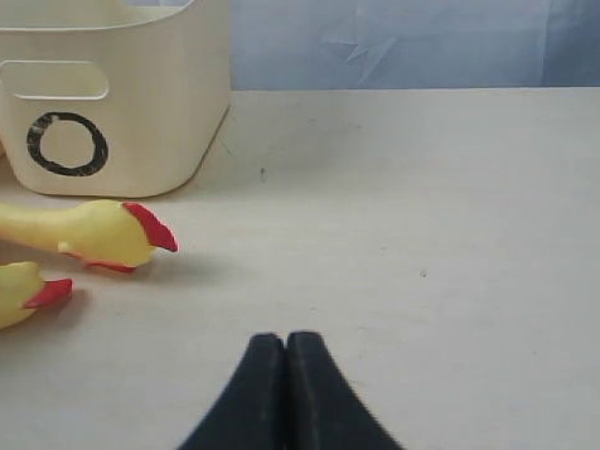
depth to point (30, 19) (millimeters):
539
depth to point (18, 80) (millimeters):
444
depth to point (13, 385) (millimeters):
349
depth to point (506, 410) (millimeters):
326
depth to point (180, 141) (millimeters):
495
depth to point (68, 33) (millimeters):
404
